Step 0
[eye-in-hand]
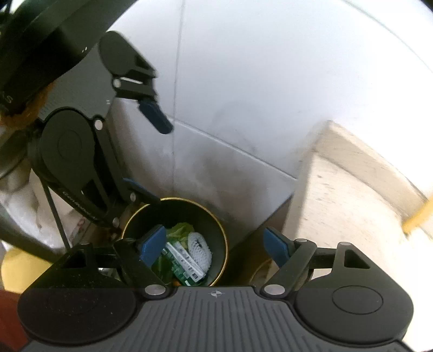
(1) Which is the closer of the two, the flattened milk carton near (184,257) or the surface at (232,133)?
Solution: the surface at (232,133)
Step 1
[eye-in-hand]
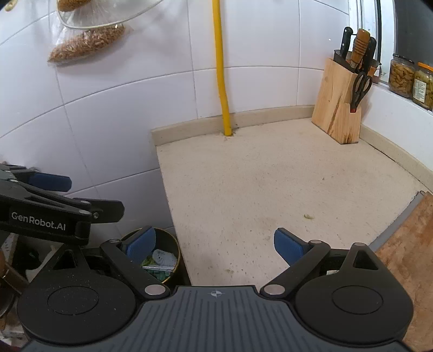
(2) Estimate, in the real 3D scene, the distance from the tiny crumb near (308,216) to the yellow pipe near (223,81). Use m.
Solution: 0.366 m
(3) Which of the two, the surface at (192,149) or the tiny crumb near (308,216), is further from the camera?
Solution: the surface at (192,149)
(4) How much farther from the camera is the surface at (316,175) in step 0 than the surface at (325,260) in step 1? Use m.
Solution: 0.158 m
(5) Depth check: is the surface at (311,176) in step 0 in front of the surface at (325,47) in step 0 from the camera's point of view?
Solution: no
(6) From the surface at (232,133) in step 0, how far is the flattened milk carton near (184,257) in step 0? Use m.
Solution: 0.332 m
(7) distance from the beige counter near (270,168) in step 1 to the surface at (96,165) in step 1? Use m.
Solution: 0.439 m
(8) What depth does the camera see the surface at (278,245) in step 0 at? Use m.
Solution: 0.107 m
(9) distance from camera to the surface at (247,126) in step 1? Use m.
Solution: 0.550 m
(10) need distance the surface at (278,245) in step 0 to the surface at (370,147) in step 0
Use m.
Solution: 0.216 m
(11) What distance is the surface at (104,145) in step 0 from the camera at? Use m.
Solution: 0.098 m
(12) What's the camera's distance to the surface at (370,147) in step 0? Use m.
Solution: 0.210 m
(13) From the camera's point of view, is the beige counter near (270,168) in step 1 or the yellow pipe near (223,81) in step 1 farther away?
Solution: the yellow pipe
